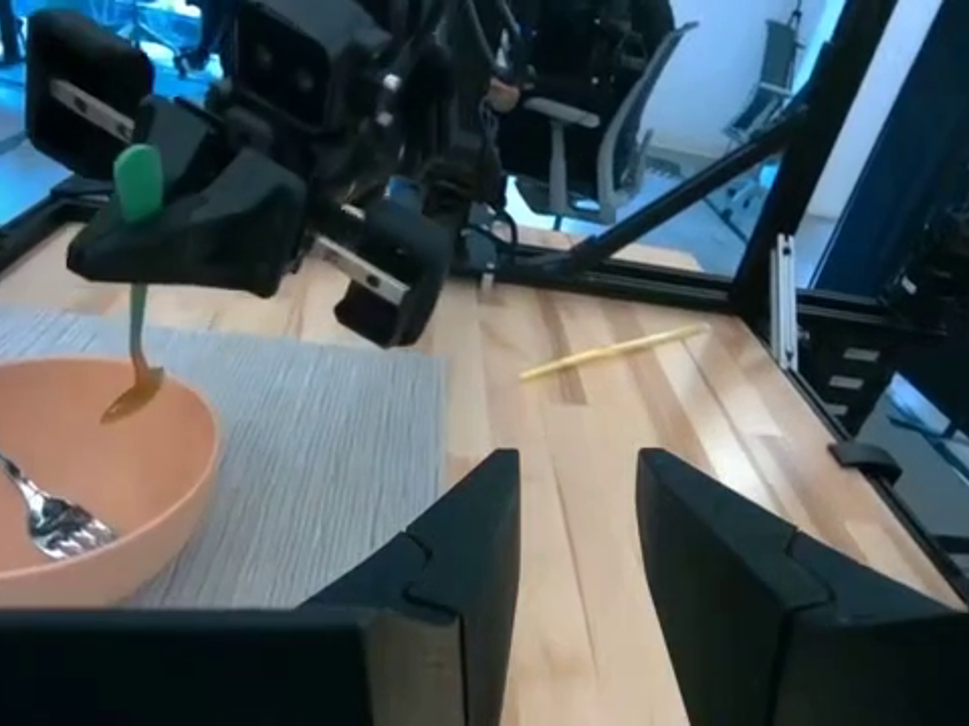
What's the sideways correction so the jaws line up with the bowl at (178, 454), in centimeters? It comes to 19.1 centimeters to the left.
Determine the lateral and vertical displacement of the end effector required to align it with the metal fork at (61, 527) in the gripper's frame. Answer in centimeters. It's 22.9 centimeters to the left and 11.9 centimeters down in the gripper's frame.
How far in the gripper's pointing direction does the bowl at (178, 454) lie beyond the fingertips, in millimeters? 206 millimeters more.
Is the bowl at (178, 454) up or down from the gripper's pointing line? To aim directly at the bowl at (178, 454), the end effector must shift, in its own frame, down.
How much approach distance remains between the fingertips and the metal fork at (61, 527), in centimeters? 16.5 centimeters more.
